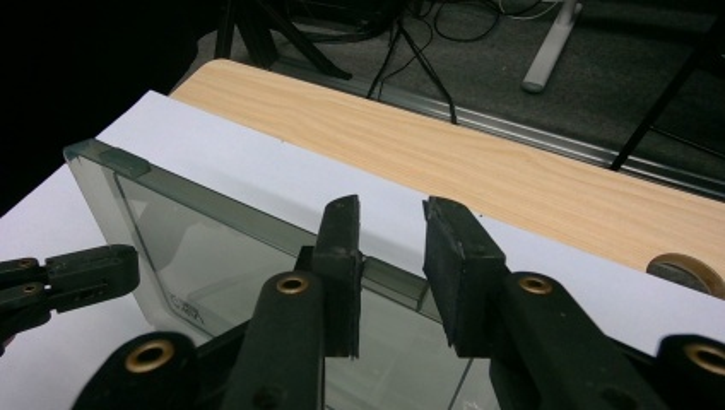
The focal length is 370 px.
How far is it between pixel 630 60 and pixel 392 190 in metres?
1.378

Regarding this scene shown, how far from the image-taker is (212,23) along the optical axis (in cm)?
138.9

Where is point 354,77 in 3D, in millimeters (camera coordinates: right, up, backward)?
(-27, 471, -1382)

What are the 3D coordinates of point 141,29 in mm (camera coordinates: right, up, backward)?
(-667, 527, -1113)

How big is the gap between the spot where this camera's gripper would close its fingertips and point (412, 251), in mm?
174

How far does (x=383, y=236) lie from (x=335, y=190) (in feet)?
0.206

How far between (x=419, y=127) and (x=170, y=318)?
0.276 m

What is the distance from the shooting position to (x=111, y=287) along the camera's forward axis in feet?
0.640

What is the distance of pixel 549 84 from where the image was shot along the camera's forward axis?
4.076 ft

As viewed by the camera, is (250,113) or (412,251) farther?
(250,113)

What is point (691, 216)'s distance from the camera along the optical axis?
11.45 inches

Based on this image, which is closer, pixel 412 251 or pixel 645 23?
pixel 412 251

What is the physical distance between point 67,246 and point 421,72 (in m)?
1.241

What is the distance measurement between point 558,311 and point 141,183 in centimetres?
16.0

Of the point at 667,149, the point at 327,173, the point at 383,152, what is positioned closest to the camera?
the point at 327,173

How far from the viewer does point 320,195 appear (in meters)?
0.322

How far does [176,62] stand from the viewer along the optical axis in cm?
127.3

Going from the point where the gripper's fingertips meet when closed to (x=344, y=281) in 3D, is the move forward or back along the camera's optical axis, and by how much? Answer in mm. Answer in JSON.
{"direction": "back", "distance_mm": 41}

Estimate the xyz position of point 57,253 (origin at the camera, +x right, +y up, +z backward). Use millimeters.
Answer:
(-268, -44, -324)

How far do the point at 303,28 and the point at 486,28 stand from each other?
742 mm

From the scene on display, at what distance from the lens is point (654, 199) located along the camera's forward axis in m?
0.303

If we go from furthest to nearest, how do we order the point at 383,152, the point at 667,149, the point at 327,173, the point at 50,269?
the point at 667,149, the point at 383,152, the point at 327,173, the point at 50,269

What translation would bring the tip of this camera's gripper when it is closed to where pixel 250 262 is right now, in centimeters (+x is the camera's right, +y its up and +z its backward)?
(-5.3, -1.6, -3.5)

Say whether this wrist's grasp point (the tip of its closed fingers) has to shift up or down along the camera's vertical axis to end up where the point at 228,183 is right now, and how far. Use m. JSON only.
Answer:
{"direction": "up", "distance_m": 0.026}

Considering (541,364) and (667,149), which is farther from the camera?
(667,149)

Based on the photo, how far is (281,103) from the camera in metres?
0.425

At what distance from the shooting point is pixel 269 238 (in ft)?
0.417
